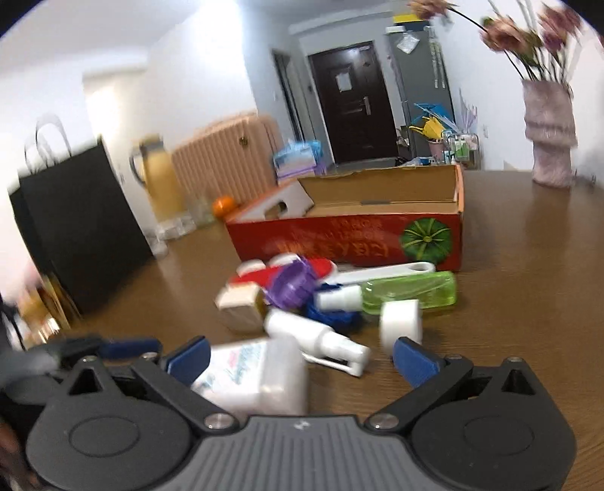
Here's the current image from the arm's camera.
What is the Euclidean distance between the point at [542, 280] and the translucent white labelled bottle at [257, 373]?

298 mm

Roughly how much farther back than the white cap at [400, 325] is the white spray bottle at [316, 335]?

33 mm

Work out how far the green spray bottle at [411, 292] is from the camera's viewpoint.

231 mm

